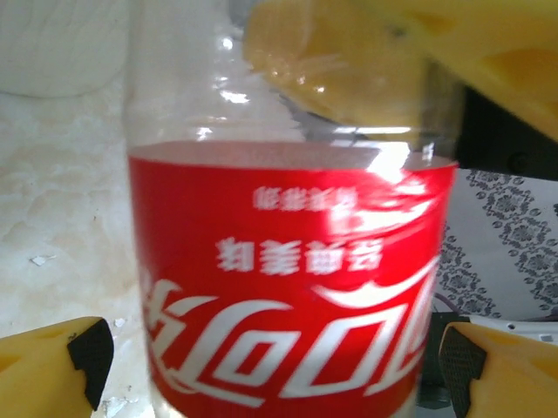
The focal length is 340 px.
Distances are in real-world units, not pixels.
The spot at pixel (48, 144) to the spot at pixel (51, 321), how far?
139 millimeters
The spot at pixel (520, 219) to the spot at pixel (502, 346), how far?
592 millimeters
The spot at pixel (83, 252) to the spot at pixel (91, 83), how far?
151 millimeters
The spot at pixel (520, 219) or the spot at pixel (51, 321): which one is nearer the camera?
The spot at pixel (51, 321)
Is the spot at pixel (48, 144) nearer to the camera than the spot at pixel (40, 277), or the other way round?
The spot at pixel (40, 277)
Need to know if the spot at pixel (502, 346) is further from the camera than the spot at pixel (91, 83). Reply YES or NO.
NO
